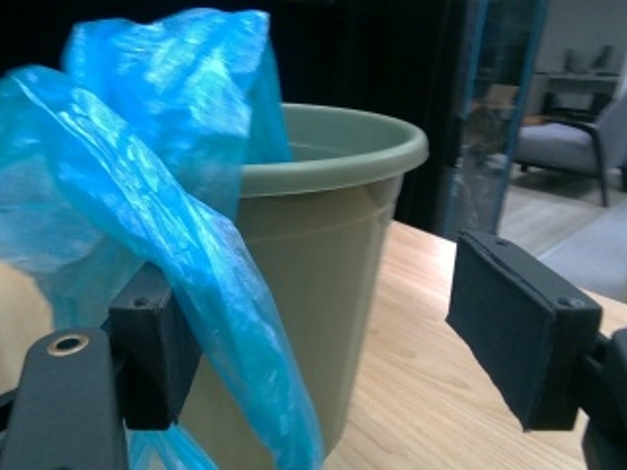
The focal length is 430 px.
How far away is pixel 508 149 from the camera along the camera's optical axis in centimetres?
186.8

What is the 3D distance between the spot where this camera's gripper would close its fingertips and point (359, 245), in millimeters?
93

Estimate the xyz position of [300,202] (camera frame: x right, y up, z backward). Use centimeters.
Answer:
(-0.5, 1.3, -17.3)

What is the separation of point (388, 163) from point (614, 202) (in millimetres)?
3424

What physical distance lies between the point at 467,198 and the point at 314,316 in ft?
5.558

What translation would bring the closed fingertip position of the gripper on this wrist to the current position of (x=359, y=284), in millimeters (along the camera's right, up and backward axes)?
(19, -19, -108)

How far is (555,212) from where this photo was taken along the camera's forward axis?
2722 millimetres

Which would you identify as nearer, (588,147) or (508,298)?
(508,298)

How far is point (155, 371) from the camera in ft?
0.233

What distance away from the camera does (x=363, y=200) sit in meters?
0.191

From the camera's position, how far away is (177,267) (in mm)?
82

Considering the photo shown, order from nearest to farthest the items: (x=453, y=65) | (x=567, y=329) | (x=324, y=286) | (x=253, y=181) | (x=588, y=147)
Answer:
(x=567, y=329) < (x=253, y=181) < (x=324, y=286) < (x=453, y=65) < (x=588, y=147)

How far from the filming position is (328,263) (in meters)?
0.195

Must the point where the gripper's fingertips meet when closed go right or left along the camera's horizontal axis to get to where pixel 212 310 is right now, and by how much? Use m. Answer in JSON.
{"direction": "left", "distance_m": 0.025}

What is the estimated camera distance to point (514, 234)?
2.350m

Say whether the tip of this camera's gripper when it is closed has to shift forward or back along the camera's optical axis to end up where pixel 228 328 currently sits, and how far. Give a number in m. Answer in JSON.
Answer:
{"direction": "back", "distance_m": 0.028}

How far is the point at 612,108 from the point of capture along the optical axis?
2.825 meters

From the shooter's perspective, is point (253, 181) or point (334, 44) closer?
point (253, 181)

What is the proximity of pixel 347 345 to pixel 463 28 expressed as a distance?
1.406m

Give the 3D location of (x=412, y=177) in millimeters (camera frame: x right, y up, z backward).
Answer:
(348, 204, -1518)

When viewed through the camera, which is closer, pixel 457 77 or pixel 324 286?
pixel 324 286

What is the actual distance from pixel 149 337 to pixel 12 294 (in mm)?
464

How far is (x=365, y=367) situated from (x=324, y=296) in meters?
0.174

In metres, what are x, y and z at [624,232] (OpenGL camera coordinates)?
(1.755, 0.016, -2.455)

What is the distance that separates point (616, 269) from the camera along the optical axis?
6.624 ft

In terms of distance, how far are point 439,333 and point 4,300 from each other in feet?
1.423

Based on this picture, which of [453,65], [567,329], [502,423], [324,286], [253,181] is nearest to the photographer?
[567,329]
